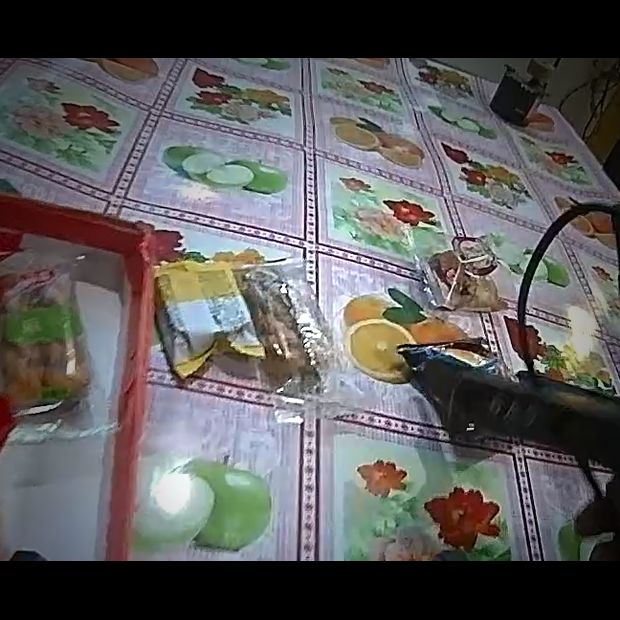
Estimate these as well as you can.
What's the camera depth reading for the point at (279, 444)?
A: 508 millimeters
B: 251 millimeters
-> B: 251 millimeters
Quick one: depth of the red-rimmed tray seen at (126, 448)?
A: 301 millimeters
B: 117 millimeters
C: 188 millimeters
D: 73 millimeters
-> C: 188 millimeters
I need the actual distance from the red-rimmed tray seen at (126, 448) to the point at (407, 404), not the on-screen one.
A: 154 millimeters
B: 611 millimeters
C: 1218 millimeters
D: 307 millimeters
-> A: 154 millimeters
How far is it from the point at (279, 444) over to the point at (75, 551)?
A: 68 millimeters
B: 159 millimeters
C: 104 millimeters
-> C: 104 millimeters
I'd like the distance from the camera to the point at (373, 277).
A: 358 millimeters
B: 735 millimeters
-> A: 358 millimeters
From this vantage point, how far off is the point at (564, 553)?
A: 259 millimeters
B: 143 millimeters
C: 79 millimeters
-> A: 259 millimeters
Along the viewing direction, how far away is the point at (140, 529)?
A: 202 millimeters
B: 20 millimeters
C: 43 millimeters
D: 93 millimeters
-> A: 202 millimeters
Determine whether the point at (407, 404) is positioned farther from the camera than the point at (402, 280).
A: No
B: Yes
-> A: No
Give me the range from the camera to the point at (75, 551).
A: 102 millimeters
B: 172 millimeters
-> B: 172 millimeters
